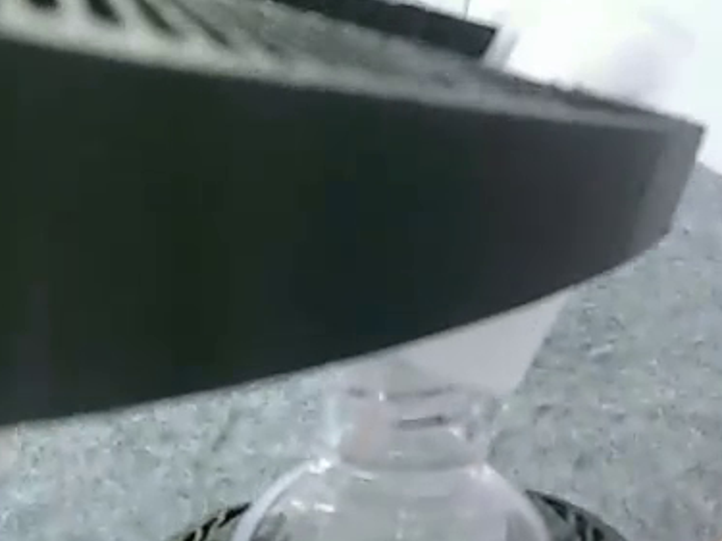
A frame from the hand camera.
Find the distance between the spot at pixel 699,81 and the camera.
A. 1188 mm
B. 763 mm
C. 490 mm
Answer: C.
closest to cam between the spot at pixel 617,353 and the spot at pixel 295,540?
A. the spot at pixel 295,540
B. the spot at pixel 617,353
Answer: A.
Pick the nearer of the spot at pixel 468,520 and the spot at pixel 597,382.
A. the spot at pixel 597,382
B. the spot at pixel 468,520
Answer: B.
What's the camera's distance to the spot at pixel 653,347?
A. 253 mm
B. 633 mm
C. 160 mm
D. 400 mm
Answer: D.
Estimate the distance from the camera to the spot at pixel 555,382.
A. 130 mm
B. 75 mm
C. 224 mm
D. 385 mm
Answer: D.
